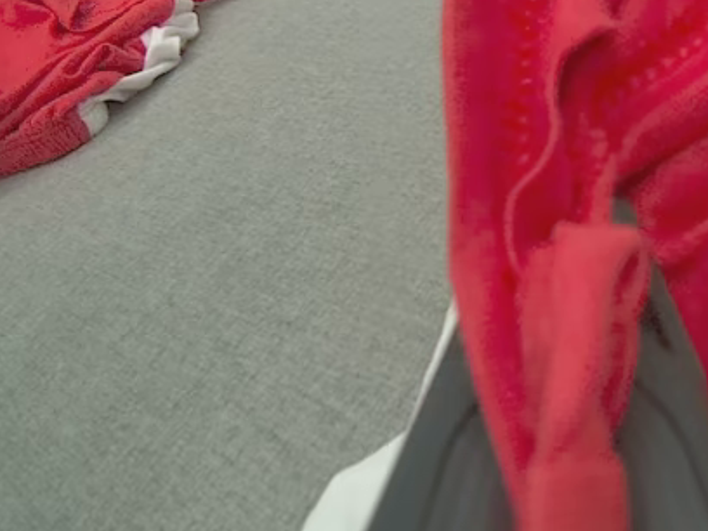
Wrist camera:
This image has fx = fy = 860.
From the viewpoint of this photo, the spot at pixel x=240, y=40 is 17.6 in away.
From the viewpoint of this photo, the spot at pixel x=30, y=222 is 15.5 in away.
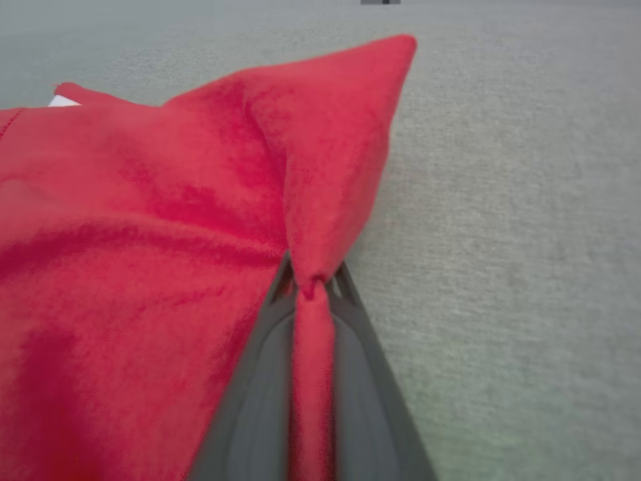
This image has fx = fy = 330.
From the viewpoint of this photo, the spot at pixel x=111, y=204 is 5.0 in away.
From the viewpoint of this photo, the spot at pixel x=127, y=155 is 5.5 in away.
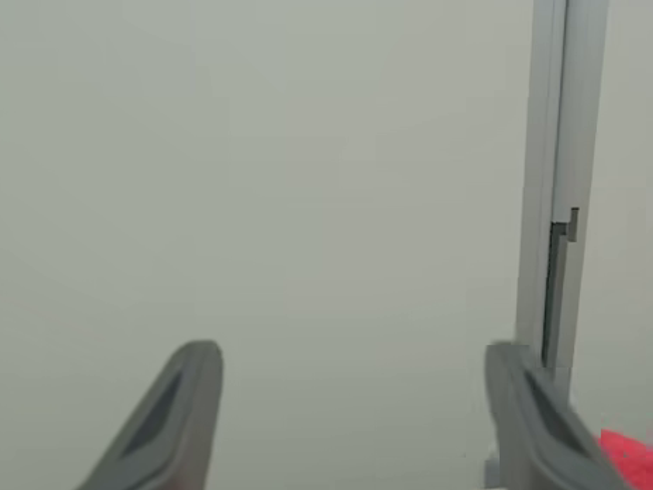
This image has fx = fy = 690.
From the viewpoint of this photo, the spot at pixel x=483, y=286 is 26.8 in away.
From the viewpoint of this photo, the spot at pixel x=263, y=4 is 24.6 in away.
